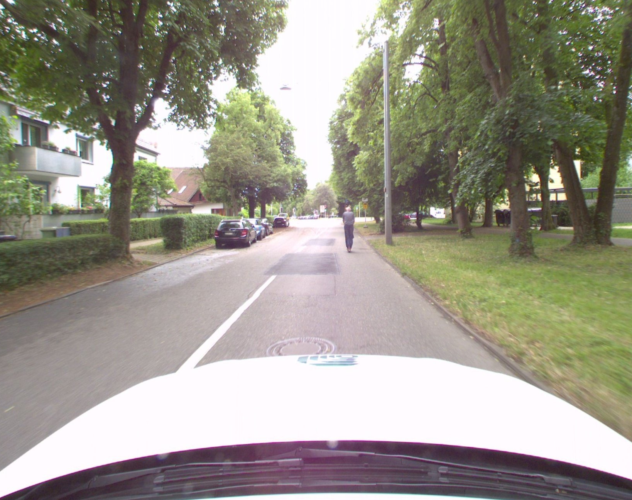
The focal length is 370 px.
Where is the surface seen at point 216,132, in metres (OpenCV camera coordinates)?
(-4.63, -5.40, 16.96)

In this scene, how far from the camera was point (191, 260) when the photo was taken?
45.8ft

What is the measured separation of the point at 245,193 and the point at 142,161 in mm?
12497

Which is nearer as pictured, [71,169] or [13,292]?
[13,292]

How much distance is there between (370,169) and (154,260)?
1299 cm

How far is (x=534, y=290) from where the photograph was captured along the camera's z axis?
21.9ft

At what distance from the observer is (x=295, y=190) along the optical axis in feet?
157

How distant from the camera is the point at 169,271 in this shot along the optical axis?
11213mm

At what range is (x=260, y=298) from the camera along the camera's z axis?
7.28 m

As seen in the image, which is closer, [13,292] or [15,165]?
[13,292]

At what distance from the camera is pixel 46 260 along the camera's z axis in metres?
8.90

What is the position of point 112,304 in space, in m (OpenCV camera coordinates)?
(-3.68, 0.95, 6.96)

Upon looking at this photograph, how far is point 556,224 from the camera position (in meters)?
27.0

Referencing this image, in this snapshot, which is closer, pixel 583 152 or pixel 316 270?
pixel 316 270

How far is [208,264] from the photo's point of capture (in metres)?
12.3

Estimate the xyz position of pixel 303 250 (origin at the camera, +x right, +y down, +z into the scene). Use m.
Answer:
(-0.56, -0.04, 17.06)

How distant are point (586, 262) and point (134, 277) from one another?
40.5ft

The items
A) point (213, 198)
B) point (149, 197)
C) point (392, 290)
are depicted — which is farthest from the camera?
point (213, 198)

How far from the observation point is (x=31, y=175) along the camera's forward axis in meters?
17.6

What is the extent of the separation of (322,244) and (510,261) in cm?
1120

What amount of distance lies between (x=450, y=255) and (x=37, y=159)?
17.6m

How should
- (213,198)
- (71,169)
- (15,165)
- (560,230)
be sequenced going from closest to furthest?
1. (15,165)
2. (71,169)
3. (560,230)
4. (213,198)

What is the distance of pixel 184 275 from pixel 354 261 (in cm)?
525
